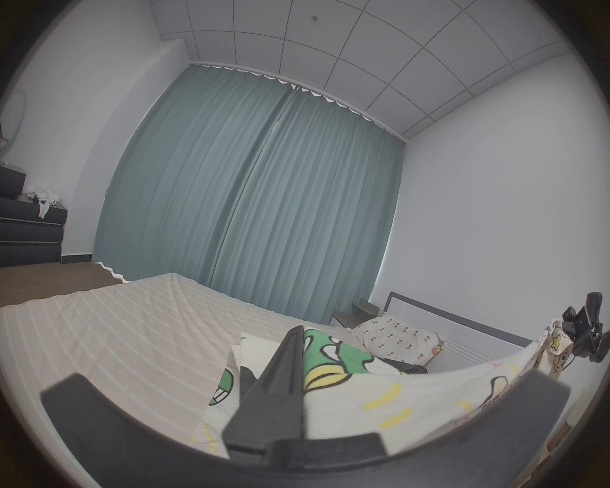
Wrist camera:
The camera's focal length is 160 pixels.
Give the depth of the spot at column 198, row 195 relative to the camera.
4.5 feet
If I'm looking through this camera, how far away is the spot at column 235, row 173?
4.7 feet
How far is it from the spot at column 288, row 162 over to the spot at column 434, row 121?
6.2 feet
Compute the depth of the spot at column 331, row 294 in camera coordinates.
5.6 feet
Give me the range from the camera to the spot at column 288, row 162.
5.1 feet
Checking: how far is the spot at column 387, row 246 from my camera right now?
5.9 feet
Tell me how far into the scene the spot at column 434, row 121 sits, measured from the camera.
4.6 feet
